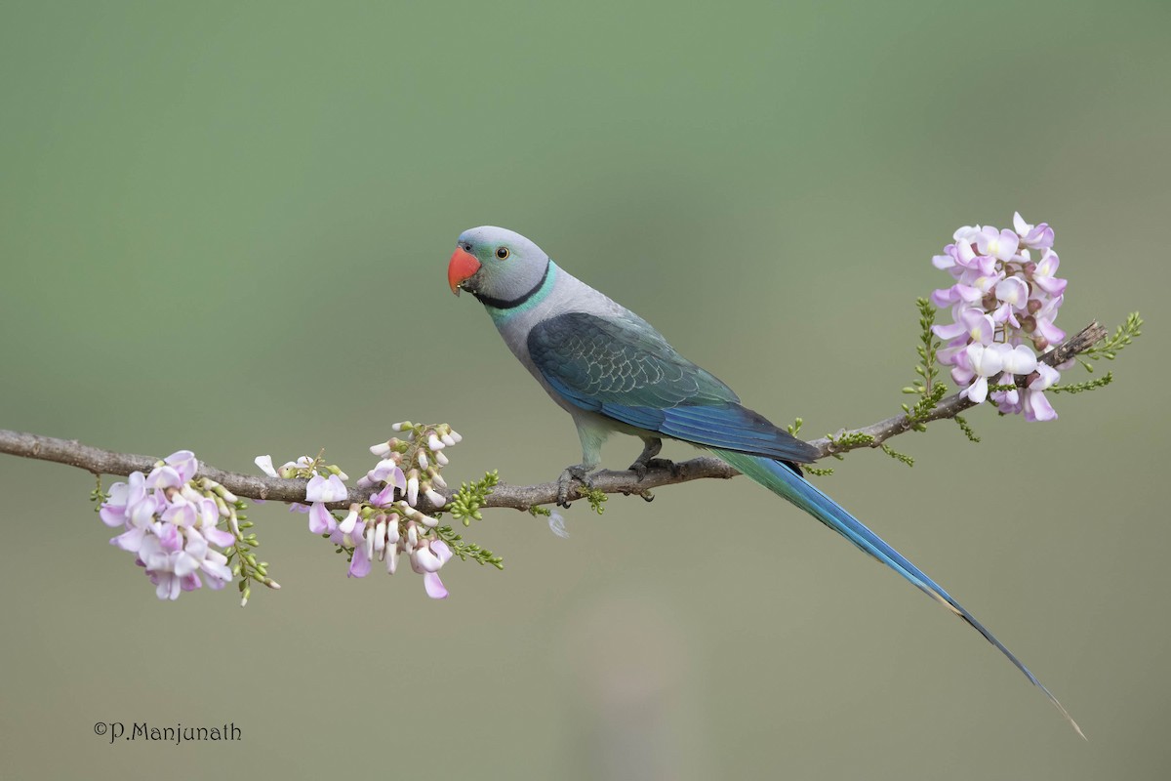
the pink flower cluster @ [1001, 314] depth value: 67.2cm.
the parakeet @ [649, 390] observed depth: 73.9cm.
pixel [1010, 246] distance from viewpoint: 67.3cm.
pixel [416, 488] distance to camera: 65.1cm.
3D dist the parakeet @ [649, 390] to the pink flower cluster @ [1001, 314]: 16.1cm.
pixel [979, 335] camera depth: 67.5cm.
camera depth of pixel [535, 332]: 76.4cm.
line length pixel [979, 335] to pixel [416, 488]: 24.1cm.
